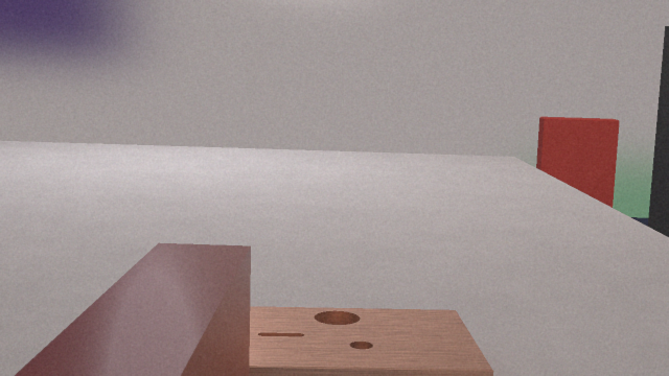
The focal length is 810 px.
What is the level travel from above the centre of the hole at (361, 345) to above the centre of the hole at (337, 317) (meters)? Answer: 0.04
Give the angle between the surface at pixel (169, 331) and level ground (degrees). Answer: 0
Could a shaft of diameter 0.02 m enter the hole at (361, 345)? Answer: No.
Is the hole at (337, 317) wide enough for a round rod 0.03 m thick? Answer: No.
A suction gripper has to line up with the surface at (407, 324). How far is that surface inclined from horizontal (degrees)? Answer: 0
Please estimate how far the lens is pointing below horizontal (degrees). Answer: 8
